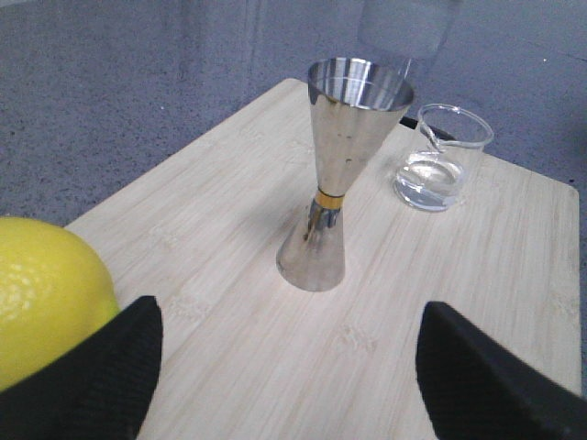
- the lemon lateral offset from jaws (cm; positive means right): -8.1
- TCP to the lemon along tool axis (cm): 4.1
